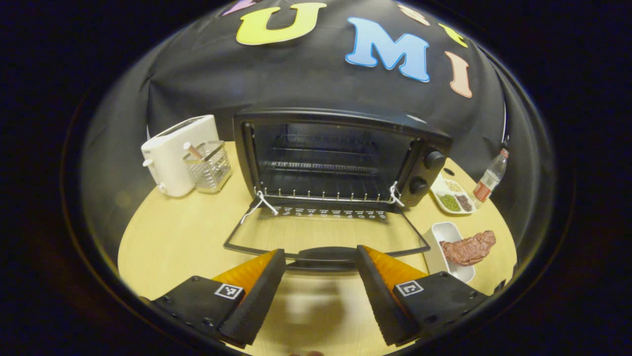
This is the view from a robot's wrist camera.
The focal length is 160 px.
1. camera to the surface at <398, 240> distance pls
Roughly 23.4 cm from the viewpoint.
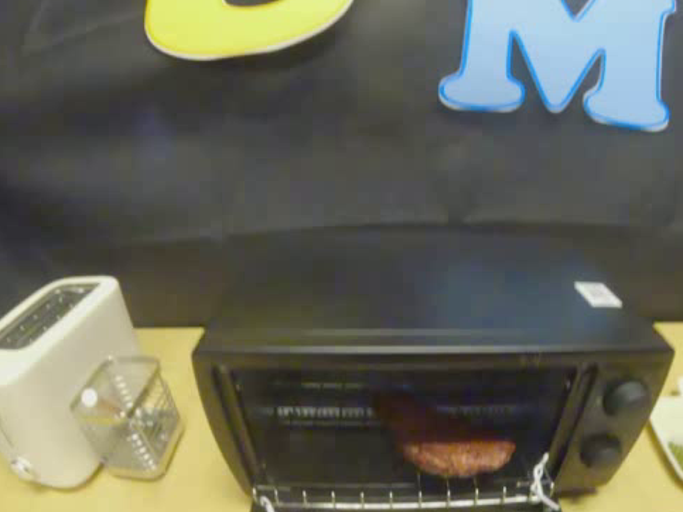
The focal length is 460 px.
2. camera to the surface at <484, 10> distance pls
Roughly 49.3 cm from the viewpoint.
